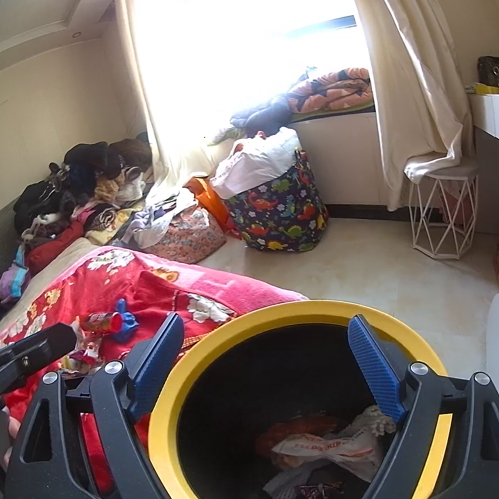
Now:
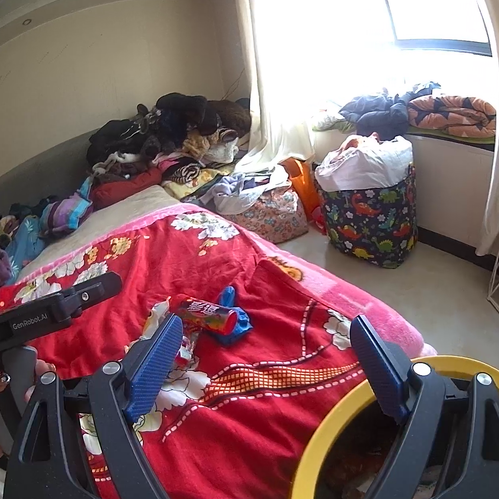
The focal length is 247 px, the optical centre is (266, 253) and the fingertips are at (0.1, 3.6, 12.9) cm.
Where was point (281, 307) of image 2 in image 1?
[158, 303]
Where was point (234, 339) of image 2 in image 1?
[126, 336]
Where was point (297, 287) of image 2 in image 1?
[166, 284]
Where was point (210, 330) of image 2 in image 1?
[107, 333]
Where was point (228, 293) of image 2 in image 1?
[120, 304]
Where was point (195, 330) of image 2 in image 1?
[99, 337]
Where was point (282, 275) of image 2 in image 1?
[155, 278]
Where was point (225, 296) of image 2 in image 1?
[119, 307]
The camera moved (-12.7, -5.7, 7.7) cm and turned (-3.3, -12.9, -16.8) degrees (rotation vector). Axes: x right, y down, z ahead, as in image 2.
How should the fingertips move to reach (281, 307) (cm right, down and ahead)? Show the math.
Same point in image 1: (158, 303)
Lens distortion: too large to triangulate
Depth by eye ~ 33.7 cm
Right of the camera = (x - centre x) * depth / focal length = (281 - 266) * 33.7 / 247 = 2.0 cm
Down from the camera = (y - centre y) * depth / focal length = (307 - 253) * 33.7 / 247 = 7.4 cm
From the fingertips = (right, down, depth) - fingertips = (2.0, 7.4, 33.7) - (0.1, 3.6, 12.9) = (1.9, 3.8, 20.8) cm
Is that point where the fingertips would close? no
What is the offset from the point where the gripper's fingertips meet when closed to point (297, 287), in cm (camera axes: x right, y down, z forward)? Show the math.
Same point in image 1: (166, 284)
Lens distortion: too large to triangulate
Depth by eye ~ 34.6 cm
Right of the camera ~ 4.5 cm
Down from the camera ~ 4.9 cm
From the fingertips = (right, down, depth) - fingertips = (4.5, 4.9, 34.6) - (0.1, 3.6, 12.9) = (4.4, 1.3, 21.7) cm
Is that point where the fingertips would close? no
